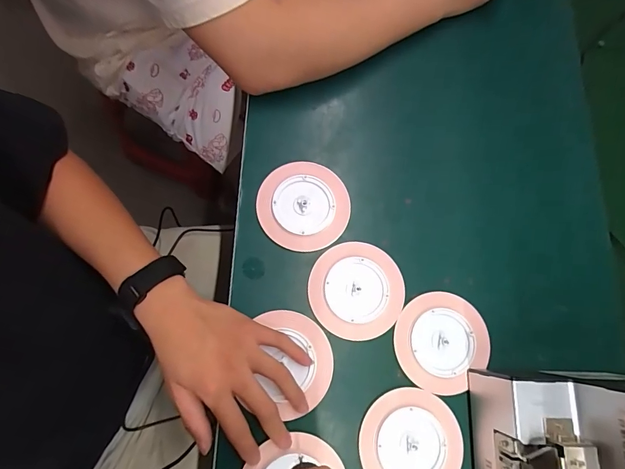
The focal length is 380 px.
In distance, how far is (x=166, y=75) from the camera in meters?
0.614

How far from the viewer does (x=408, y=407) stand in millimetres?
375

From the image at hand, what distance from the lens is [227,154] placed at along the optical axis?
0.647 metres

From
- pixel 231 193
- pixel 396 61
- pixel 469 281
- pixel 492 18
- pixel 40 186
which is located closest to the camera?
pixel 40 186

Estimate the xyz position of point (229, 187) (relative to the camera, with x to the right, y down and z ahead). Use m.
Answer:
(-0.226, -0.129, 1.022)

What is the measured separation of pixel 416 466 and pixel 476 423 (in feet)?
0.241

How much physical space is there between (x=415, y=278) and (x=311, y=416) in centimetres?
17.7

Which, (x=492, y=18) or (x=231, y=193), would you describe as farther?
(x=231, y=193)

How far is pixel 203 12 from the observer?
1.158 ft

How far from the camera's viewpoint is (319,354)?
1.246 feet

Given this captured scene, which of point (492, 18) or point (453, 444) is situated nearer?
point (453, 444)

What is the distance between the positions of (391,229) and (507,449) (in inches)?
8.95

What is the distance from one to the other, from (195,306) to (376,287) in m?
0.186

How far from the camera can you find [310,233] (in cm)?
41.1

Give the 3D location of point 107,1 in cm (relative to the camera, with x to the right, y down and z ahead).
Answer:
(-28.3, -32.2, 51.9)

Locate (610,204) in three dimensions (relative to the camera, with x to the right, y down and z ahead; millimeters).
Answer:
(363, -37, 458)

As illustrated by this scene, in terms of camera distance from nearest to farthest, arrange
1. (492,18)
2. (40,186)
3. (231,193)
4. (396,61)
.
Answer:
(40,186), (396,61), (492,18), (231,193)

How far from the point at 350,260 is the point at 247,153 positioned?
6.56 inches

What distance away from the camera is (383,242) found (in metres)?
0.417

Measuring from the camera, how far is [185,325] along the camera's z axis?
0.342 m

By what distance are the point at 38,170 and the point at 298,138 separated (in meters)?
0.263

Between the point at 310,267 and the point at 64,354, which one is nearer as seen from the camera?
the point at 64,354

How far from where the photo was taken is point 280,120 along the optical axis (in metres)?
0.443
